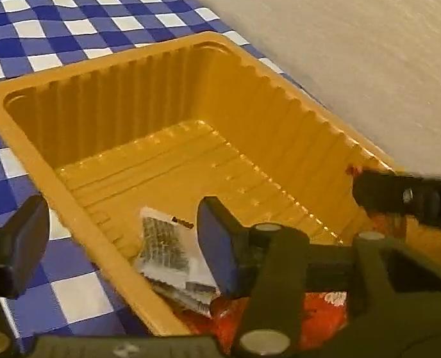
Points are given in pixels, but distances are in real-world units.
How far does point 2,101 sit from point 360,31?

31.9 centimeters.

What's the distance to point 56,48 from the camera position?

40.3 centimeters.

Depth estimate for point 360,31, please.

41.5 centimeters.

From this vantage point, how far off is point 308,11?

45.1 centimeters.

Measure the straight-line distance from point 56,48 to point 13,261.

35.4 centimeters.

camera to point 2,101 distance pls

24.2 centimeters.

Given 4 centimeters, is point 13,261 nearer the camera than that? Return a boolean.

False

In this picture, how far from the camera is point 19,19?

41.2 centimeters.

